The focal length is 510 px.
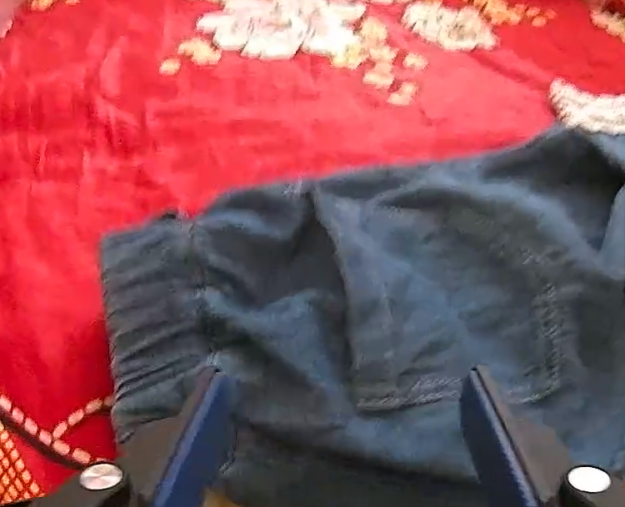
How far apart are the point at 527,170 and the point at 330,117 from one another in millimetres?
135

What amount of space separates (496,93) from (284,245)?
300mm

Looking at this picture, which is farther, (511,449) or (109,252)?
(109,252)

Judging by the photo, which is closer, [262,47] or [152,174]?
[152,174]

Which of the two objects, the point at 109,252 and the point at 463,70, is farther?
the point at 463,70

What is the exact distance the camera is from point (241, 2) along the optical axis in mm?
496

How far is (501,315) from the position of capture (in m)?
0.214

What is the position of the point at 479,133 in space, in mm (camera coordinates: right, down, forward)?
(118, -86, 346)

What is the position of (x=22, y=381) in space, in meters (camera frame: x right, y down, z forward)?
(-0.117, 0.051, 0.179)

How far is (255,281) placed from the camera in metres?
0.176

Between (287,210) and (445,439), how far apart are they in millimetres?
101

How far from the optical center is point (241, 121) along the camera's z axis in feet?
1.100

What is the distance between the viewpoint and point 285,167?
0.301 m

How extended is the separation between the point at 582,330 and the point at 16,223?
29.1cm

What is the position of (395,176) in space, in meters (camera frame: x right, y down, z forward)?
(0.044, -0.041, 0.268)

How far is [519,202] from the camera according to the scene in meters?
0.232

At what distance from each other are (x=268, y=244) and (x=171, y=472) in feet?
0.374

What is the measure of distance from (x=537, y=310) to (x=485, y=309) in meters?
0.023

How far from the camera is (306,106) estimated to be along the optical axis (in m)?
0.351

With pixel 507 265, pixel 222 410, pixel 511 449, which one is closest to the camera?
pixel 511 449

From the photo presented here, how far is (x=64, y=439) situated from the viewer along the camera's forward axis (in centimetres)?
16.3

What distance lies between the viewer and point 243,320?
0.158 m

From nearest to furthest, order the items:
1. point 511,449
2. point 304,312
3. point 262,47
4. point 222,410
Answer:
point 511,449
point 222,410
point 304,312
point 262,47
